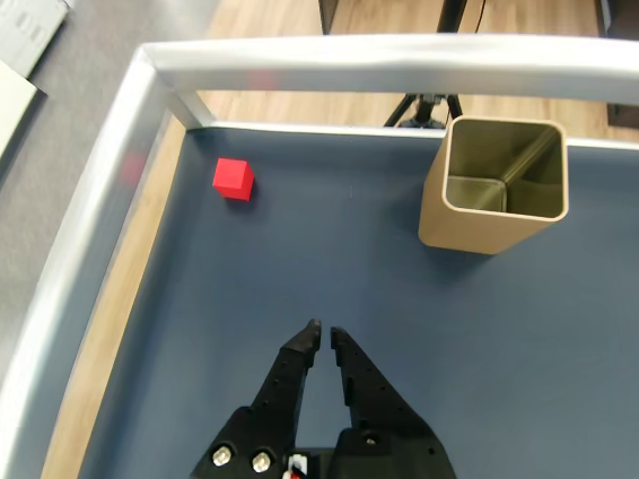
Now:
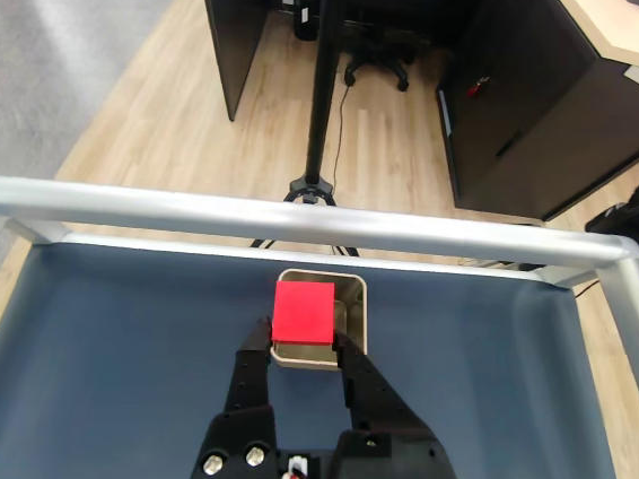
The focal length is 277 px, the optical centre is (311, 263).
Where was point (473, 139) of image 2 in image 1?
out of view
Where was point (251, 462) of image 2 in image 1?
on the gripper
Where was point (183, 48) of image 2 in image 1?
out of view
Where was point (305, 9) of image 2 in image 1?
out of view
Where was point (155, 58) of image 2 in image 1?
out of view
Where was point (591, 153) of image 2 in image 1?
out of view
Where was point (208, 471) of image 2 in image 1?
on the gripper
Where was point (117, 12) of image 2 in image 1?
out of view
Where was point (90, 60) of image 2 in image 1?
out of view
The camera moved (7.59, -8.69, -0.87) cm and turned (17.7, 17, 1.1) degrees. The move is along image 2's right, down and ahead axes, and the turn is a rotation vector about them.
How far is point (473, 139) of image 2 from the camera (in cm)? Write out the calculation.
Match in image 1: out of view, so can't triangulate
Estimated depth ≈ 117.0 cm
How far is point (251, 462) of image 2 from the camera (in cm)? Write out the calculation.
Match in image 1: it moves with the camera, so can't triangulate
Estimated depth ≈ 7.9 cm
